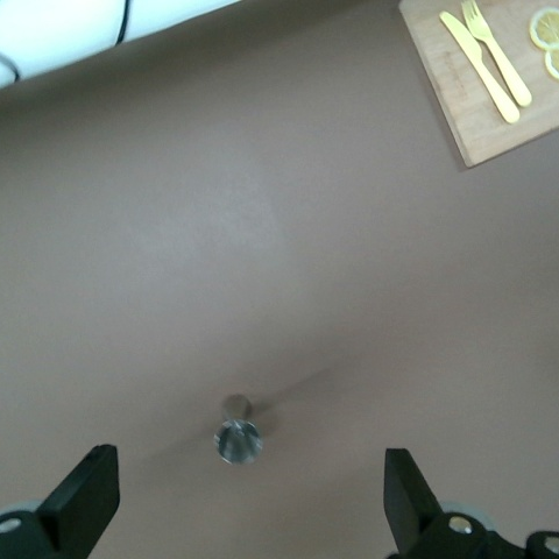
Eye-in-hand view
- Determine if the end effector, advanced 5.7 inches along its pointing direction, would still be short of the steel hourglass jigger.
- yep
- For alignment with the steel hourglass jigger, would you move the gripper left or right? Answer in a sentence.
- I'm going with left.
